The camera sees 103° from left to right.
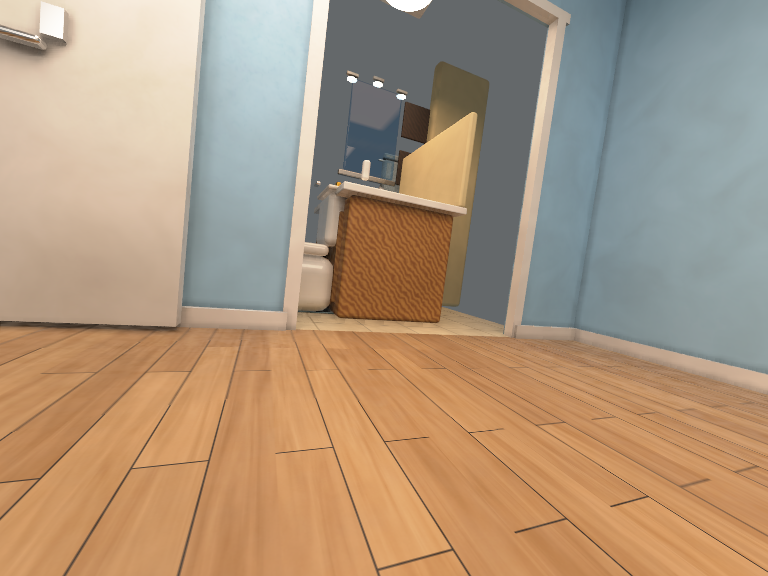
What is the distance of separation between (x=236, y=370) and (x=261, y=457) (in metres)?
0.459

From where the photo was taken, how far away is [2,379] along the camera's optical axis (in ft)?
2.382

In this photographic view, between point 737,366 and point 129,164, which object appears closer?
point 129,164

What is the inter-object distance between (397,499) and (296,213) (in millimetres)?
1320

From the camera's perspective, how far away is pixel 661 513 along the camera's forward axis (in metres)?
0.538

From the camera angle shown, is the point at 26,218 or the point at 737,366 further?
the point at 737,366

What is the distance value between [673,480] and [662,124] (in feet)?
7.300

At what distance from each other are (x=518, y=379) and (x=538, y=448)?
1.712 ft

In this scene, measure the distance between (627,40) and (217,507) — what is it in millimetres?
3315

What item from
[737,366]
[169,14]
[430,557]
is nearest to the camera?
[430,557]

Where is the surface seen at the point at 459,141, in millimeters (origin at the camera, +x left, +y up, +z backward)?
(-563, 1092, -2286)

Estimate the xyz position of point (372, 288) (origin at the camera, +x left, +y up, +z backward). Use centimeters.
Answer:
(7.8, -0.3, -209.1)

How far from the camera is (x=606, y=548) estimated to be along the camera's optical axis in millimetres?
450

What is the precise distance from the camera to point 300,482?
508 millimetres

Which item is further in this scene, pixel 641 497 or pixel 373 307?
pixel 373 307

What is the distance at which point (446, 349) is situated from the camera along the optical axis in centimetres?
154.5

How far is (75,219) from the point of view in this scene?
44.86 inches

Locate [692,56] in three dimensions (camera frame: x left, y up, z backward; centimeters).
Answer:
(-181.8, 136.4, -180.8)

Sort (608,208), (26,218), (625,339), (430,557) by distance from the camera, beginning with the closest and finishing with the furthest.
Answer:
(430,557)
(26,218)
(625,339)
(608,208)

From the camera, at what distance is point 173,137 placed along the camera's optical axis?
122.1cm

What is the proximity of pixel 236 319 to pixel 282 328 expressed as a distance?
213mm

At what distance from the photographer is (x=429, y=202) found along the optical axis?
210.2cm

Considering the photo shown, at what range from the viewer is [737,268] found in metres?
1.561
